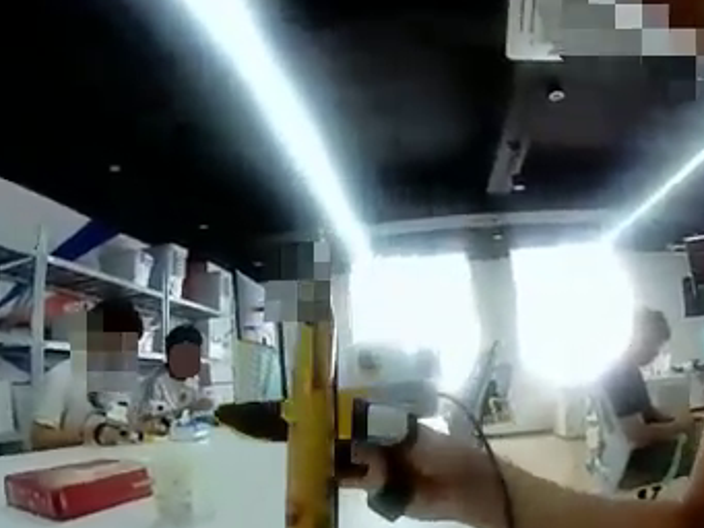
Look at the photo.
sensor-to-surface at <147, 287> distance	11.1 ft.
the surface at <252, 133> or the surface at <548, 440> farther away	The surface at <548, 440>.
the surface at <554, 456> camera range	12.0 ft.
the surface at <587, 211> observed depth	15.8 ft.
